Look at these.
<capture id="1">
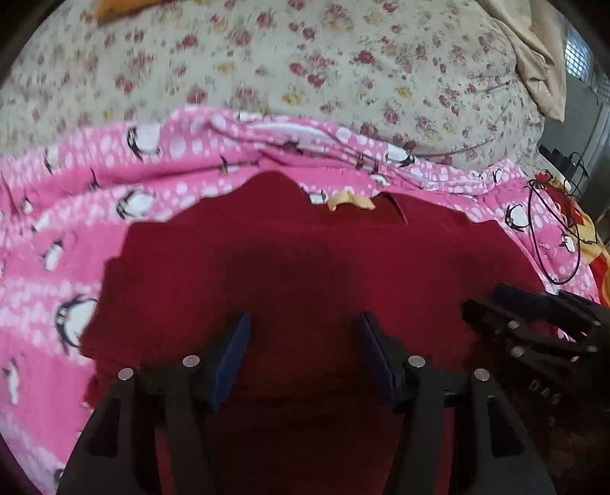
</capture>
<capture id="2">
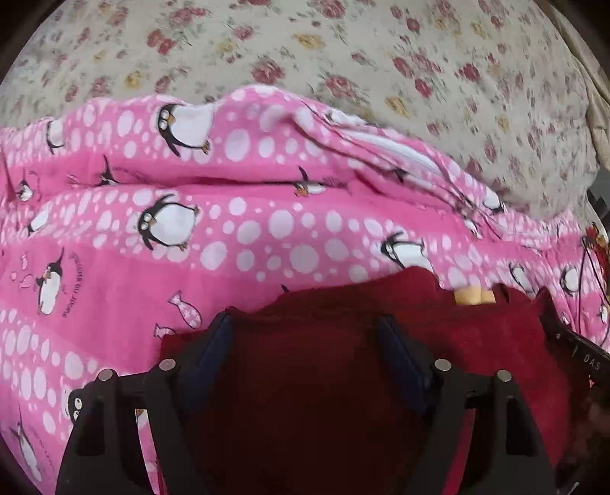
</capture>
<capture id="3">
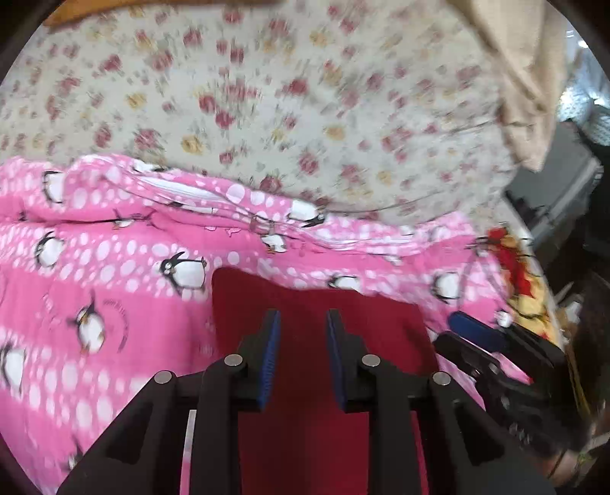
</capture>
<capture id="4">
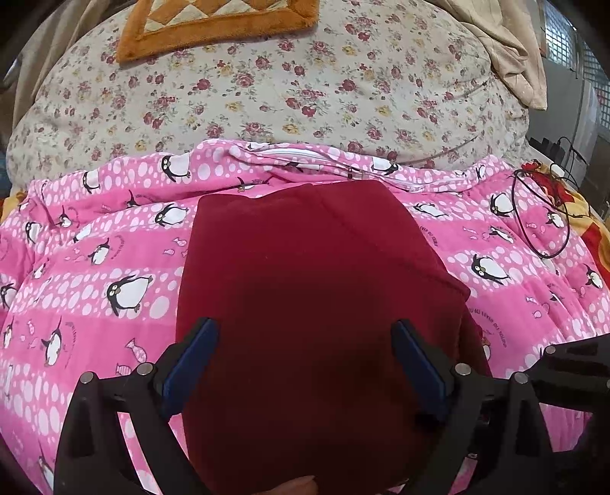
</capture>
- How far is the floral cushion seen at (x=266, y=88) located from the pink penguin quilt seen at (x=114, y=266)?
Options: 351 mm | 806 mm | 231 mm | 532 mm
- 351 mm
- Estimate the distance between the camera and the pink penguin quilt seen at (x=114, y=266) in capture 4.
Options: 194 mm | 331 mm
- 194 mm
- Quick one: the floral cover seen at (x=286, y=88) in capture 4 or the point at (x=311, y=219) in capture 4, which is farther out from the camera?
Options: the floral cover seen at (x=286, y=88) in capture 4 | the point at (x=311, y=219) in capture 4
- the floral cover seen at (x=286, y=88) in capture 4
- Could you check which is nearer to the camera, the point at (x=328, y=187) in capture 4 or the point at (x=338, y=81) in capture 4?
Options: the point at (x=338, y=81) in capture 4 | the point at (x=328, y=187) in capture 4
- the point at (x=328, y=187) in capture 4
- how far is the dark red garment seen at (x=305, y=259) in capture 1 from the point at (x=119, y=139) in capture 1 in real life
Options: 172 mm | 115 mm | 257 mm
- 257 mm
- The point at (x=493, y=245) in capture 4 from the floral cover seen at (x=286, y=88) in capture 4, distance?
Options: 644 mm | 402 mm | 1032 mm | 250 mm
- 402 mm
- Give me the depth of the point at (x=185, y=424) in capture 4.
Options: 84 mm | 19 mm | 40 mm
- 84 mm
